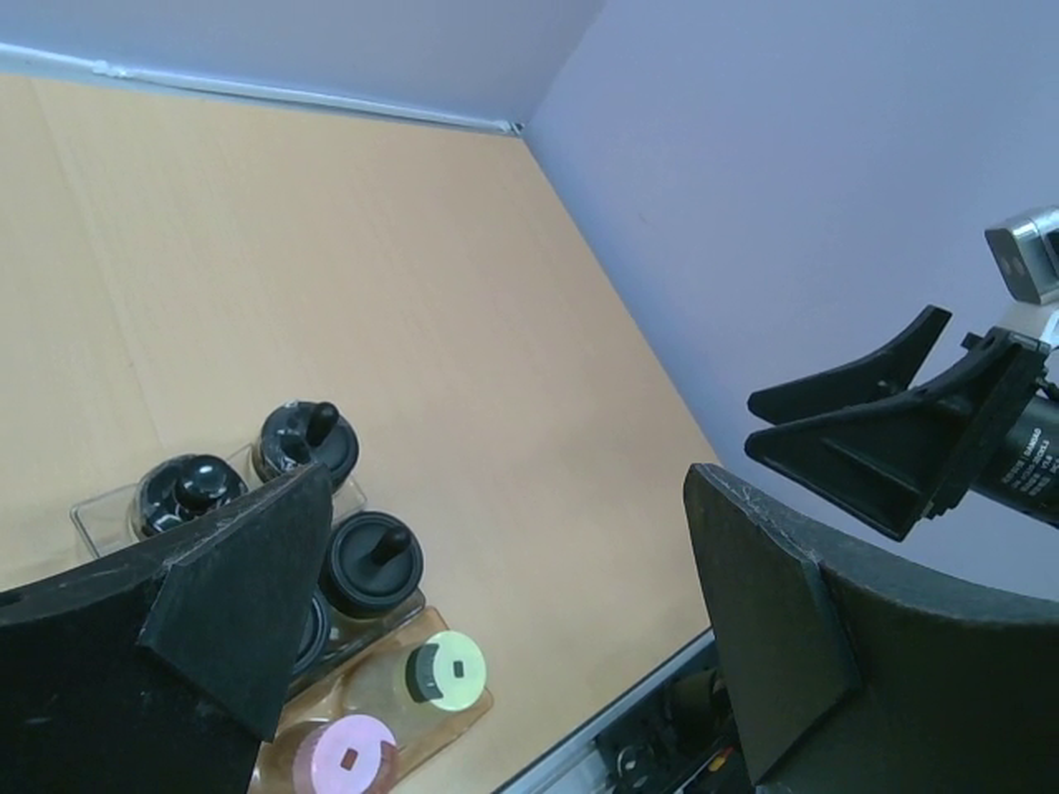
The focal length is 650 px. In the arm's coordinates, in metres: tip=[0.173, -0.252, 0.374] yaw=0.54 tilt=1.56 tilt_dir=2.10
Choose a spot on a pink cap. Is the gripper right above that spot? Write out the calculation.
Pink cap: at (348, 756)
Spot straight below the gripper: (209, 746)
Gap right in the picture ≈ 0.052 m
Gap up in the picture ≈ -0.017 m
Picture right, in the arm's axes = (cos(yaw), sin(yaw)) = (cos(0.54), sin(0.54)) = (0.858, 0.514)
Picture up, in the arm's axes = (-sin(yaw), cos(yaw)) = (-0.514, 0.858)
Move = gap right · picture right + gap up · picture up = 0.052 · (0.858, 0.514) + (-0.017) · (-0.514, 0.858) = (0.053, 0.012) m
Target = tip + move = (0.173, -0.252) + (0.053, 0.012) = (0.226, -0.240) m
Distance to move = √(0.053² + 0.012²) = 0.054 m
Lined up (within 0.02 m)? 0.054 ≥ 0.02, so no
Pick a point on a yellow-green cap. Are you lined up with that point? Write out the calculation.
Yellow-green cap: at (447, 665)
Spot straight below the gripper: (209, 746)
Gap right in the picture ≈ 0.106 m
Gap up in the picture ≈ 0.038 m
Picture right, in the arm's axes = (cos(yaw), sin(yaw)) = (cos(0.54), sin(0.54)) = (0.858, 0.514)
Picture up, in the arm's axes = (-sin(yaw), cos(yaw)) = (-0.514, 0.858)
Move = gap right · picture right + gap up · picture up = 0.106 · (0.858, 0.514) + 0.038 · (-0.514, 0.858) = (0.071, 0.087) m
Target = tip + move = (0.173, -0.252) + (0.071, 0.087) = (0.244, -0.165) m
Distance to move = √(0.071² + 0.087²) = 0.112 m
Lined up (within 0.02 m)? 0.112 ≥ 0.02, so no
